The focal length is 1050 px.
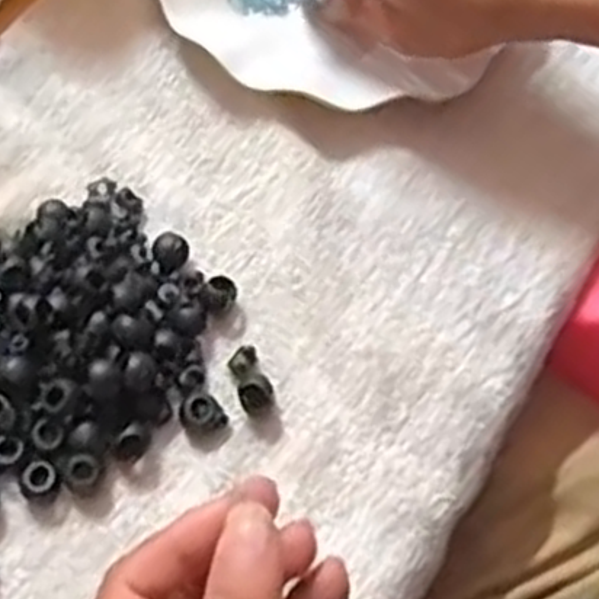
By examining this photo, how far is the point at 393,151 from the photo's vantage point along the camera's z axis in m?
0.474

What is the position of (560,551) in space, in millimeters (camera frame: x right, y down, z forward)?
(107, 102, 462)

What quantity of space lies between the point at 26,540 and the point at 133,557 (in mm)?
74

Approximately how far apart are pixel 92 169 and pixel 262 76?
0.089 m

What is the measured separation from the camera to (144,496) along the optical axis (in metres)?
0.402

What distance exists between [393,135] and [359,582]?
0.657 ft

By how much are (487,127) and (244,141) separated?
0.378 ft

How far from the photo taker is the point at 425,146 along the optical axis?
1.625 feet

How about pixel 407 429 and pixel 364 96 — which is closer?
pixel 407 429

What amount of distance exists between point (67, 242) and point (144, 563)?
149mm

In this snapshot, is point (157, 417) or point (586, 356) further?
point (586, 356)

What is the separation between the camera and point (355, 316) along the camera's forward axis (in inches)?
17.38

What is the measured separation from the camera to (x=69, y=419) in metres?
0.402

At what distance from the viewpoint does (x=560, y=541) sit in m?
0.462

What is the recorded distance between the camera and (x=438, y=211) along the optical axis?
469mm

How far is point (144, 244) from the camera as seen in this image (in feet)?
1.457

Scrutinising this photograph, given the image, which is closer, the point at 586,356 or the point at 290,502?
the point at 290,502

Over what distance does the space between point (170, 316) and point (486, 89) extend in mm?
187

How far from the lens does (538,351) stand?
0.444 metres

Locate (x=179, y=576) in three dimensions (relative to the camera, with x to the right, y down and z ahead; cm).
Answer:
(-3.7, 8.4, 33.3)

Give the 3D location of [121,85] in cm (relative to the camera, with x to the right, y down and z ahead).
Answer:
(-8.4, -10.1, 48.4)
